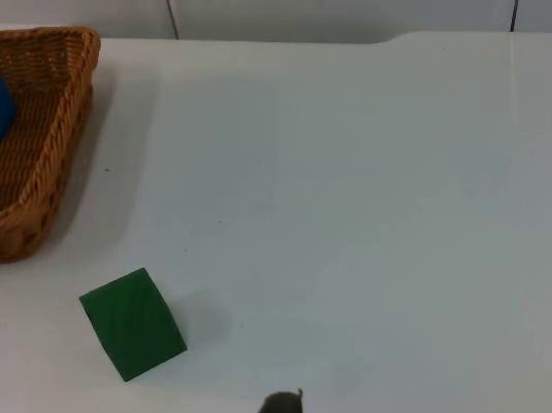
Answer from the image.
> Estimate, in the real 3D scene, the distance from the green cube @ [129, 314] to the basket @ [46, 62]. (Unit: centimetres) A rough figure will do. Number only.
38
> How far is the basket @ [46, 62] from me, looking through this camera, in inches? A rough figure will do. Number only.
26
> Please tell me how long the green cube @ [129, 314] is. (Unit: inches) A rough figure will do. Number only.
3
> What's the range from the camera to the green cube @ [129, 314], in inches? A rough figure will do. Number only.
17
